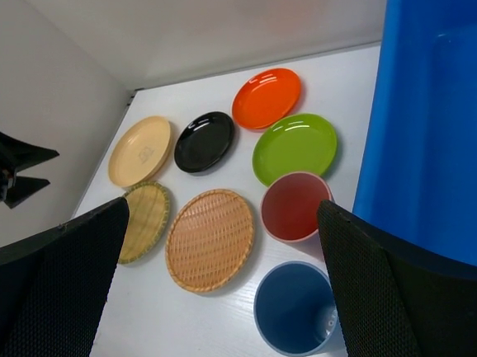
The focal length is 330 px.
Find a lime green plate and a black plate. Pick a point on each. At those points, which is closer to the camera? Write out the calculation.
Lime green plate: at (301, 142), depth: about 55.7 cm
Black plate: at (204, 142), depth: about 69.1 cm
Compare the depths: 55.7 < 69.1
Closer: lime green plate
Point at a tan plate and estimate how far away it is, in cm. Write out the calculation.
Location: (211, 236)
Edge pixels: (185, 289), (234, 192)
Apparent size = sqrt((234 - 185)^2 + (289 - 192)^2) = 109 px
Real size: about 17.5 cm
Distance = focal length * real size / apparent size = 330 * 17.5 / 109 = 53.0 cm
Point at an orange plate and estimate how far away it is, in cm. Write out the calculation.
Location: (268, 96)
Edge pixels: (234, 118), (298, 77)
Apparent size = sqrt((298 - 234)^2 + (118 - 77)^2) = 76 px
Real size: about 14.9 cm
Distance = focal length * real size / apparent size = 330 * 14.9 / 76 = 64.7 cm
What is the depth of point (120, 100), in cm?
100.9
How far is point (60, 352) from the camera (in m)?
0.093
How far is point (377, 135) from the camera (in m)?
0.335
